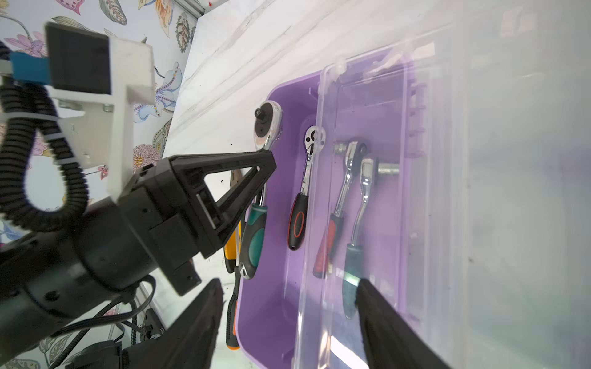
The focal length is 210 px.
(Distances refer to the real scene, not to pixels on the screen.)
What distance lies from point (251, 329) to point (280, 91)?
248 mm

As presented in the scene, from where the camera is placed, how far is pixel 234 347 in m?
0.270

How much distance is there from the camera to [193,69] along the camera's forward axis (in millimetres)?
565

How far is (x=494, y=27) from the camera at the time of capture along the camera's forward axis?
0.182 m

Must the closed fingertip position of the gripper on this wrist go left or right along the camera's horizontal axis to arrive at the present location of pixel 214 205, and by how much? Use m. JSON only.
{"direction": "left", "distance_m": 0.051}

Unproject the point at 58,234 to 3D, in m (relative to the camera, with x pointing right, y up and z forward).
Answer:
(-0.128, -0.032, 0.115)

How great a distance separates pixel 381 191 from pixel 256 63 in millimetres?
320

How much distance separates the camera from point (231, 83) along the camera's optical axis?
0.435 metres

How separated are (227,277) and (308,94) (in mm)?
295

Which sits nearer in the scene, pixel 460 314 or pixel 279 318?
pixel 460 314

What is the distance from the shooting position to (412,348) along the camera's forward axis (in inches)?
2.29

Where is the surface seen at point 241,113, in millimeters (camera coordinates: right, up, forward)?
(-87, 110, 395)

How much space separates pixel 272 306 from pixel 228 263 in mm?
94

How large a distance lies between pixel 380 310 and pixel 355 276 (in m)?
0.149

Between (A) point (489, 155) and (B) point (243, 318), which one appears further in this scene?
(B) point (243, 318)

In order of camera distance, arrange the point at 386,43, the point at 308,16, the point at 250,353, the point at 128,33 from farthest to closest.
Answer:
1. the point at 128,33
2. the point at 308,16
3. the point at 386,43
4. the point at 250,353

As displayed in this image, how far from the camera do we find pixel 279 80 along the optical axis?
34.6 cm

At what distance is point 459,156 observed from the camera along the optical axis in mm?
182

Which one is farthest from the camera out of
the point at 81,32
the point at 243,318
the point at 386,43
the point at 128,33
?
the point at 128,33

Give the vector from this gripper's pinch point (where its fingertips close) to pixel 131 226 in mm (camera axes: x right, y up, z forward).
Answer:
(-77, 26, 10)

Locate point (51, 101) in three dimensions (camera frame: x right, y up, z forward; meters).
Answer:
(-0.132, 0.038, 0.115)

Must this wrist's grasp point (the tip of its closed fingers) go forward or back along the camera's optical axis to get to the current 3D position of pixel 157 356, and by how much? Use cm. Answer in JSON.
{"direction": "back", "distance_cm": 3.8}

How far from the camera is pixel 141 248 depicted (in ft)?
0.413

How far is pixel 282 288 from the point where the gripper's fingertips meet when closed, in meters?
0.191

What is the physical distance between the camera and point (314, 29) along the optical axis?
0.316 meters

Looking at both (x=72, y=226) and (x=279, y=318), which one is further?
(x=279, y=318)

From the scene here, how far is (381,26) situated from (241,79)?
10.37 inches
